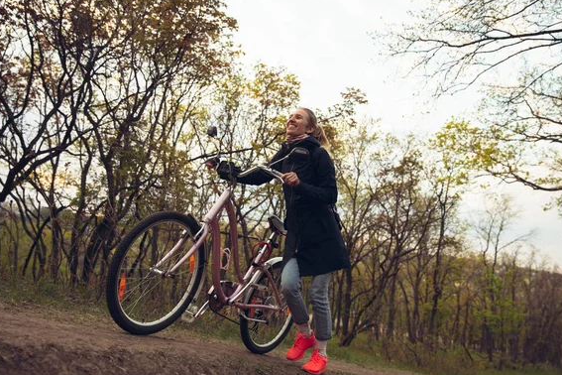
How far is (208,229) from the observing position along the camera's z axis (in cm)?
375

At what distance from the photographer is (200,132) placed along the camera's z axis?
17.4 metres

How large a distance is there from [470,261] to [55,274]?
3853 centimetres

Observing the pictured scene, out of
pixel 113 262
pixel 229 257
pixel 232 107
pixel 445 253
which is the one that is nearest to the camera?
pixel 113 262

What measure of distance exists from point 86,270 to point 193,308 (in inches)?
244

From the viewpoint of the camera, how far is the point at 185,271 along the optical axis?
373cm

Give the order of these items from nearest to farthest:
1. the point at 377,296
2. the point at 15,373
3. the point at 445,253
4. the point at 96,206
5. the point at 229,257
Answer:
the point at 15,373
the point at 229,257
the point at 96,206
the point at 377,296
the point at 445,253

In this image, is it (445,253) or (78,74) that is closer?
(78,74)

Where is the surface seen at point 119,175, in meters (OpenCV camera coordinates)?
(-3.06, -0.23, 9.34)

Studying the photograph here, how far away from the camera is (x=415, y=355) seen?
14.7 meters

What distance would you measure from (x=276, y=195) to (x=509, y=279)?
3602 cm

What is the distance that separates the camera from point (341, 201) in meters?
27.2

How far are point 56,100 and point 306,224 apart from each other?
927 cm

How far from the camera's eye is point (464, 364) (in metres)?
18.6

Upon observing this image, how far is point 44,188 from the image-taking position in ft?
38.7

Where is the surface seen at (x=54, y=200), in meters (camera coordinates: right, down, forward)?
(-4.90, 0.29, 10.64)

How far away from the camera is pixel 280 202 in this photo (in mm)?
18050

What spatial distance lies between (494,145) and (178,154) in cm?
1163

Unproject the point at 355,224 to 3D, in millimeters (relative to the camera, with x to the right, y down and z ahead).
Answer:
(3912, 1957, 25864)

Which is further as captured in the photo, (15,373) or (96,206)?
(96,206)

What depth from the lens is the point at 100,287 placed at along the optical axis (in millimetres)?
6639

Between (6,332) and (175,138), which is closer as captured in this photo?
(6,332)

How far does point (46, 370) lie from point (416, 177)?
2161 centimetres
